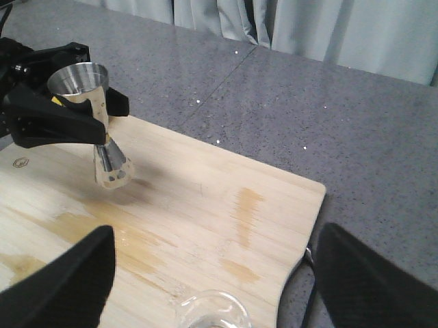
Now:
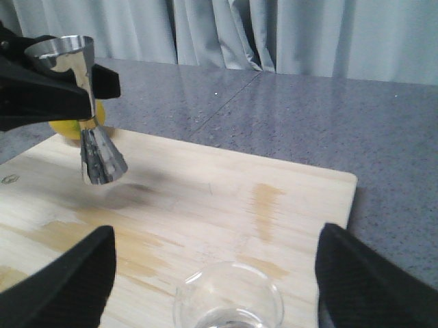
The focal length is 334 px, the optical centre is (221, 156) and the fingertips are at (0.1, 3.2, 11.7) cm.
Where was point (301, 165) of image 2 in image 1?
[281, 171]
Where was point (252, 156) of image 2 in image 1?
[240, 156]
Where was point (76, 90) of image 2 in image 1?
[94, 122]
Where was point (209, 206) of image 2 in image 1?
[200, 207]
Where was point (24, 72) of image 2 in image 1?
[46, 103]
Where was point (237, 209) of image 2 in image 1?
[223, 213]
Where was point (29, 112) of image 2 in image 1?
[49, 133]
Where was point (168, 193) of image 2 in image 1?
[165, 191]
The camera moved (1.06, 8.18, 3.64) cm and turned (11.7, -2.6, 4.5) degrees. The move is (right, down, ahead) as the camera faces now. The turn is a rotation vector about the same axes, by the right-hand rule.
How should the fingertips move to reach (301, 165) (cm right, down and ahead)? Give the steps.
Match in image 1: (281, 171)
Lens distortion: small
Without the rotation = (281, 171) rotated by (-11.7, 2.6, -4.5) degrees = (303, 236)
Parallax in y = 236 - 165 = 71 px
Pixels from centre = 236 - 156 = 80 px
Depth = (focal length · move down - pixels from centre · move ahead) / parallax = (334 · 8.18 - 80 · 3.64) / 71 = (2732.12 - 291.2) / 71 = 2440.92 / 71 = 34.4 cm
Right of the camera = (x - centre x) · depth / focal length = (301 - 221) · 34.4 / 334 = 8.2 cm
Down from the camera = (y - centre y) · depth / focal length = (165 - 156) · 34.4 / 334 = 0.9 cm
From the fingertips = (right, down, depth) - fingertips = (8.2, 0.9, 34.4) - (0.1, 3.2, 11.7) = (8.1, -2.3, 22.7) cm
Between the fingers? no
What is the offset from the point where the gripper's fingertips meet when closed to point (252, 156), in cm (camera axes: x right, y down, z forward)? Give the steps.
Match in image 1: (240, 156)
Lens distortion: small
Without the rotation = (240, 156) rotated by (-11.7, 2.6, -4.5) degrees = (259, 223)
Parallax in y = 223 - 156 = 67 px
Pixels from centre = 223 - 156 = 67 px
Depth = (focal length · move down - pixels from centre · move ahead) / parallax = (334 · 8.18 - 67 · 3.64) / 67 = (2732.12 - 243.88) / 67 = 2488.24 / 67 = 37.1 cm
Right of the camera = (x - centre x) · depth / focal length = (252 - 221) · 37.1 / 334 = 3.4 cm
Down from the camera = (y - centre y) · depth / focal length = (156 - 156) · 37.1 / 334 = 0.0 cm
From the fingertips = (right, down, depth) - fingertips = (3.4, 0.0, 37.1) - (0.1, 3.2, 11.7) = (3.3, -3.2, 25.4) cm
Between the fingers? no
